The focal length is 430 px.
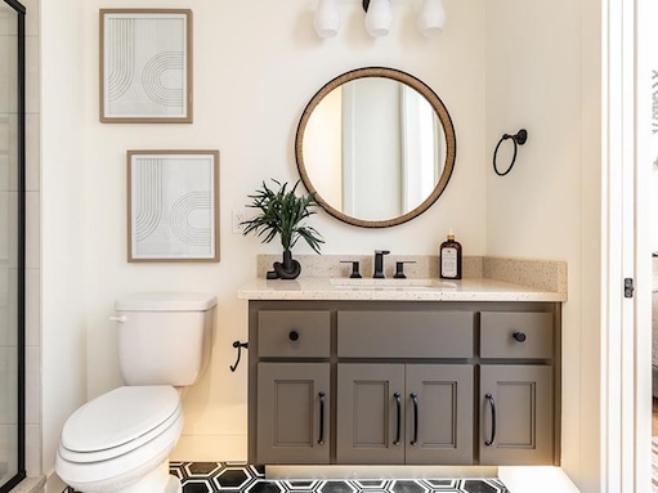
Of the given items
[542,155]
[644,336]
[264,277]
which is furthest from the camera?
[264,277]

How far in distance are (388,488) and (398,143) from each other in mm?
1458

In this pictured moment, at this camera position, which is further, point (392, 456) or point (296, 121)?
point (296, 121)

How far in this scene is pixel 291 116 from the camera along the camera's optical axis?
1997mm

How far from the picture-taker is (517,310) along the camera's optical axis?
155 centimetres

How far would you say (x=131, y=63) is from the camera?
1.91 m

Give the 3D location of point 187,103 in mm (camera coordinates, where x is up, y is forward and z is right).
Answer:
(652, 1929, -646)

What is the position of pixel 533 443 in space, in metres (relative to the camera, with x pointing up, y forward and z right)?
(-0.67, 1.55, 0.70)

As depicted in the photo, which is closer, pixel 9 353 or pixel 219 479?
pixel 9 353

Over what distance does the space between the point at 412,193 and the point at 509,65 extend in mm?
653

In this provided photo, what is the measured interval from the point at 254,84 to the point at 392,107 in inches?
25.4

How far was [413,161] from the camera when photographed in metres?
2.04

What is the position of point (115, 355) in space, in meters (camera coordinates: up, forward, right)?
(-0.50, 1.94, -0.98)

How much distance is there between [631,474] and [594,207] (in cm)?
80

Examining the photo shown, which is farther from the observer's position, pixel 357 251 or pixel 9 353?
pixel 357 251

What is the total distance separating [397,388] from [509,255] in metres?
0.76

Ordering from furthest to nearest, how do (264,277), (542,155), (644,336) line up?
(264,277) > (542,155) > (644,336)

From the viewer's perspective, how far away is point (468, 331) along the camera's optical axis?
153 centimetres

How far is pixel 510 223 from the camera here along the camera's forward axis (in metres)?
1.86

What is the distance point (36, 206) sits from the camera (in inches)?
61.8

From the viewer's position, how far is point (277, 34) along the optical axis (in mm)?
1975

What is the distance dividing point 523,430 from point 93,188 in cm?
199

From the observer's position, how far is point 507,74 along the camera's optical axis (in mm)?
1850
